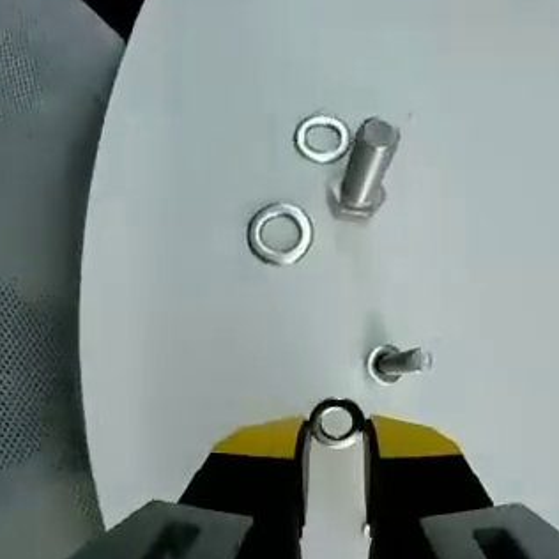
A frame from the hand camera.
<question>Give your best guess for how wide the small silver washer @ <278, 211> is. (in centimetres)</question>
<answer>3.6 cm</answer>
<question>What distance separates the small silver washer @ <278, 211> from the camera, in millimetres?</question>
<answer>212 mm</answer>
